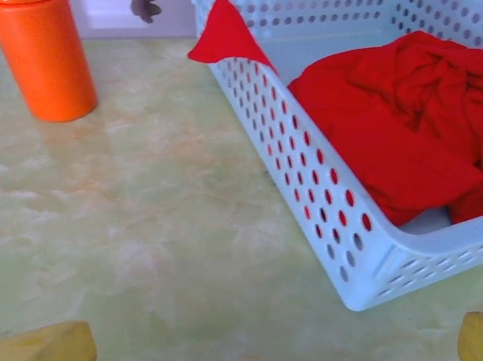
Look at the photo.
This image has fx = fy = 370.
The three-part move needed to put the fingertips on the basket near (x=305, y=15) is 3.8 cm right, 8.1 cm up and 37.8 cm forward.
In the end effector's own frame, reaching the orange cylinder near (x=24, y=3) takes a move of 15.2 cm left, 8.4 cm up and 18.2 cm forward.
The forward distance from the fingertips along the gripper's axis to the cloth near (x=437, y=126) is 21.3 cm.
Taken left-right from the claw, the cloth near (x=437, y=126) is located 13.0 cm right.
